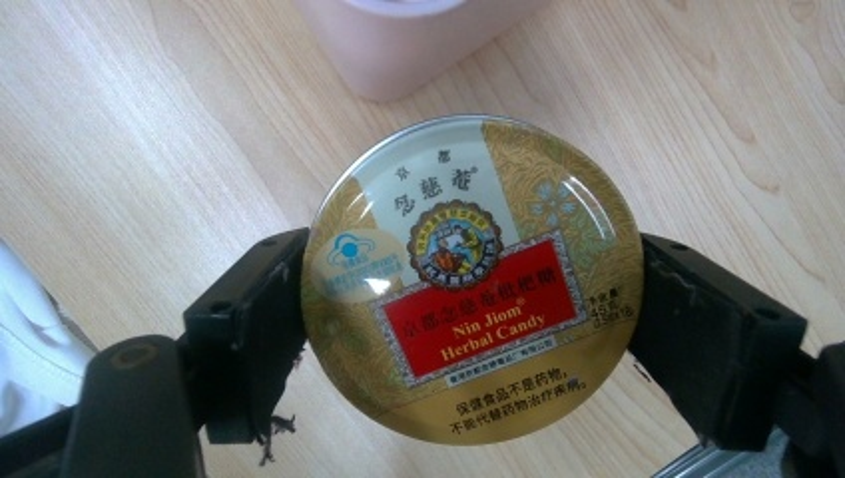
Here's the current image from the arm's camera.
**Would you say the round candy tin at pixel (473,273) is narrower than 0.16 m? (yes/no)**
Yes.

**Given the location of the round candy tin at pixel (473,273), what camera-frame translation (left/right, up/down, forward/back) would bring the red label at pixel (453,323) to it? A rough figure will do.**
Right by 0.00 m; up by 0.01 m; back by 0.00 m.

